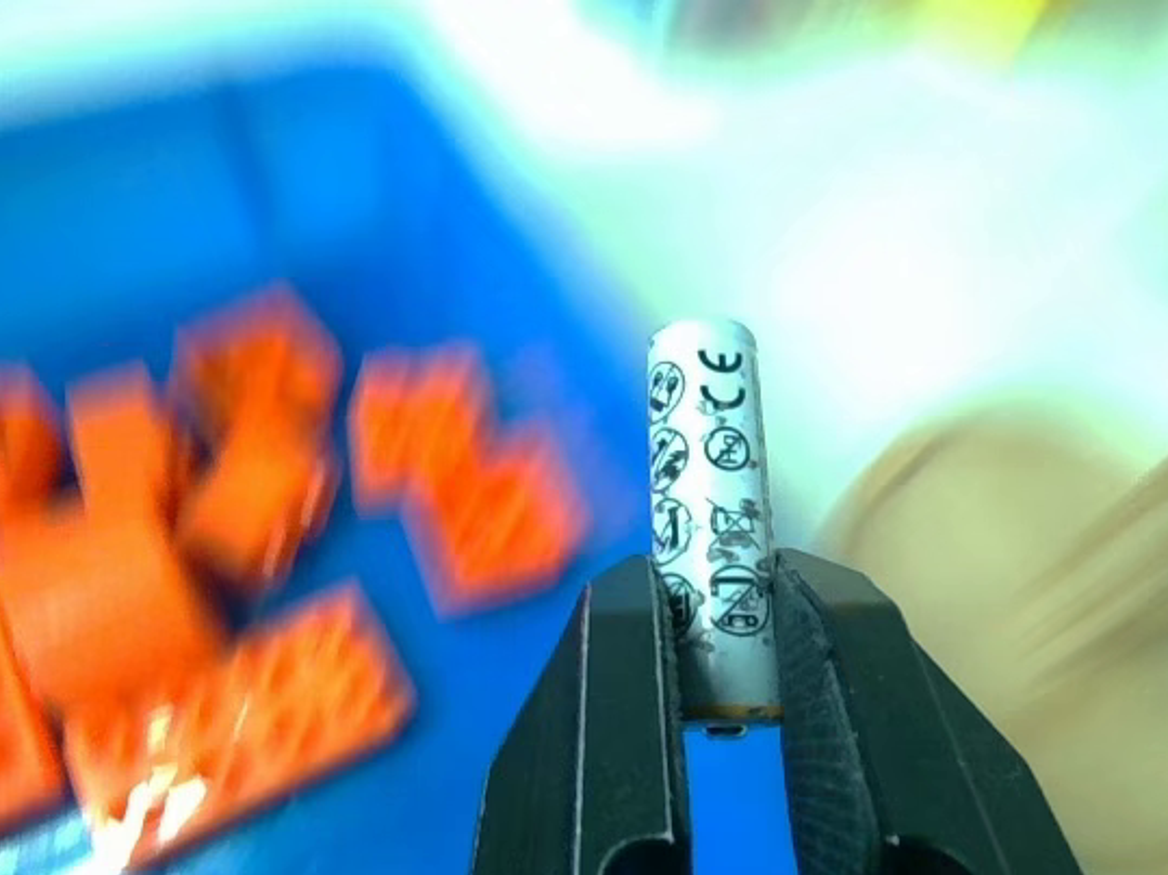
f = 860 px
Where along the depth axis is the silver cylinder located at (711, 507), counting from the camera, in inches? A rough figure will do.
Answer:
The silver cylinder located at (711, 507) sits 4 inches from the camera.
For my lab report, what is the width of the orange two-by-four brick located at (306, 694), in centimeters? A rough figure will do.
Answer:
A grasp on the orange two-by-four brick located at (306, 694) requires a jaw opening of about 3 centimeters.
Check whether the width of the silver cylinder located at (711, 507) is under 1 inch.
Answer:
Yes
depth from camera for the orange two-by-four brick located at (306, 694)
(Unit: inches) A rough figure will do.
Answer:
The z-distance from the camera to the orange two-by-four brick located at (306, 694) is 7 inches.
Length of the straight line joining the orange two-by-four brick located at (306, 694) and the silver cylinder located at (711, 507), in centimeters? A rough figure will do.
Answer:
The orange two-by-four brick located at (306, 694) and the silver cylinder located at (711, 507) sit about 12 centimeters from each other.
